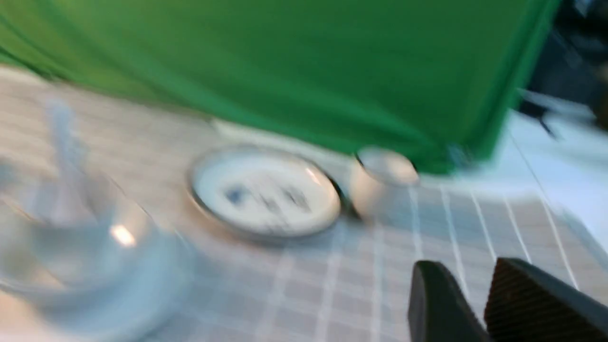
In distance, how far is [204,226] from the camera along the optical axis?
45.2 cm

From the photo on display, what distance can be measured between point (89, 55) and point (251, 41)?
269 mm

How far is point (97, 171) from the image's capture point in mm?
495

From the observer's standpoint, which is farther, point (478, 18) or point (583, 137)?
point (583, 137)

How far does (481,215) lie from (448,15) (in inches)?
10.81

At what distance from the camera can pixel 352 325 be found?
380 millimetres

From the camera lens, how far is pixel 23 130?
1.758ft

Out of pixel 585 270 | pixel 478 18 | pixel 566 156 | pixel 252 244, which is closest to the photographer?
pixel 252 244

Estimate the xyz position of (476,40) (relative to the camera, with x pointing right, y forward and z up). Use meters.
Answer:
(0.224, 0.591, 0.190)

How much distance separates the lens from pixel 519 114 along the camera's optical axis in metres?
1.003

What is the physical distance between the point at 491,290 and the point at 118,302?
30.7cm

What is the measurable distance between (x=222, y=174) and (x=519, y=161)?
53.6 cm

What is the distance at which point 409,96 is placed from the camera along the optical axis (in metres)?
0.644

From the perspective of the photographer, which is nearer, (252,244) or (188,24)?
(252,244)

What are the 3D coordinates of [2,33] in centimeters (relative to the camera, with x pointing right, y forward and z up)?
(-50.0, 69.3, 23.5)

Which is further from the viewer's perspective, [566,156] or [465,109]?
[566,156]

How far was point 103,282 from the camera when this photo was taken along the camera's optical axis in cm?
32.3

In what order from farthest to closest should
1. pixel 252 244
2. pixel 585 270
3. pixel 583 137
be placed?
pixel 583 137
pixel 585 270
pixel 252 244

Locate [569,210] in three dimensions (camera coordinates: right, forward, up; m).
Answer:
(0.377, 0.637, -0.046)

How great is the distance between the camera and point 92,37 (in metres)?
0.674

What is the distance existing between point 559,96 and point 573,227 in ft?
2.535

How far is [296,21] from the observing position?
2.028 feet

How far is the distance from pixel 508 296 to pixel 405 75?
569 mm
